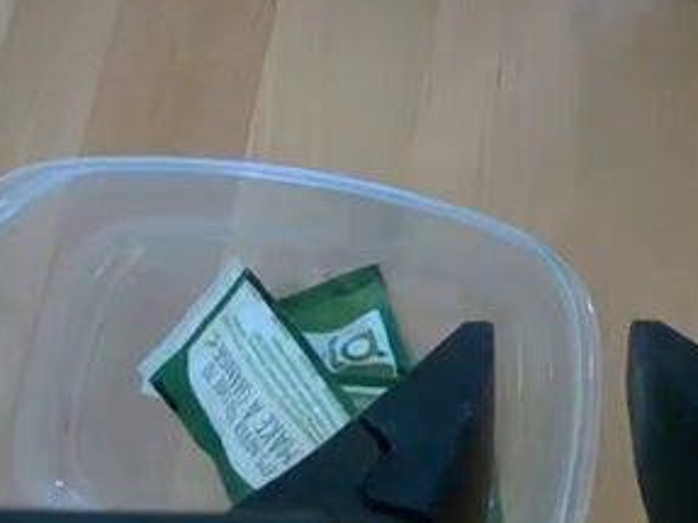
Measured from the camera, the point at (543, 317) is 8.1 inches away.
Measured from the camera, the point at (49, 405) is 8.8 inches away.
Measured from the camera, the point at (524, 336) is 8.1 inches away.
